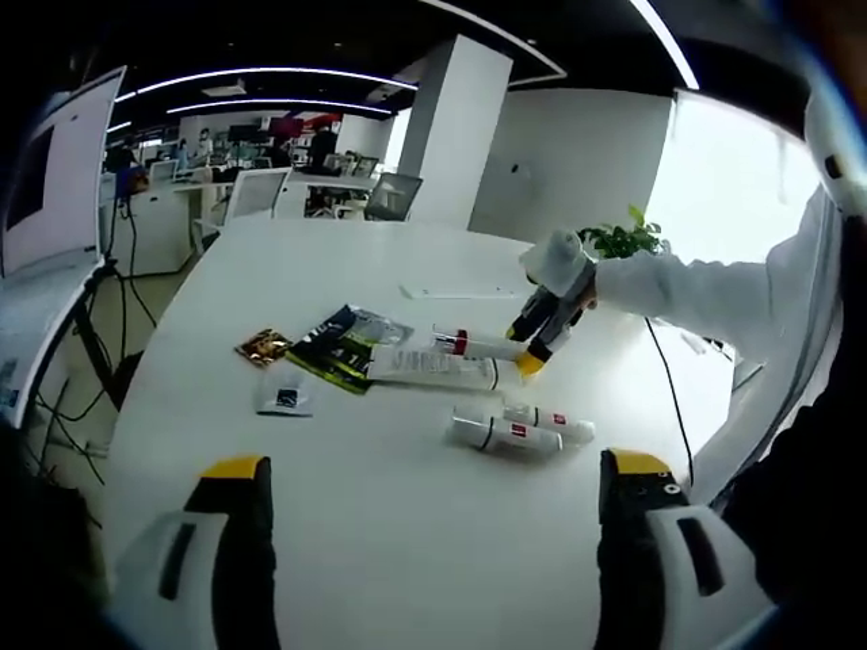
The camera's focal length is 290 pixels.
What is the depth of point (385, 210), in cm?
207.8
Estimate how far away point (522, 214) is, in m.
3.124
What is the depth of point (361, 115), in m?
4.701
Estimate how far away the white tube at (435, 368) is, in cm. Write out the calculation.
True size ≈ 18.4 cm
Edges: (371, 362), (519, 376)
Size in the image = √((519 - 371)² + (376 - 362)²) = 149 px
Distance from the camera = focal length × true size / size in the image = 290 × 18.4 / 149 = 35.8 cm
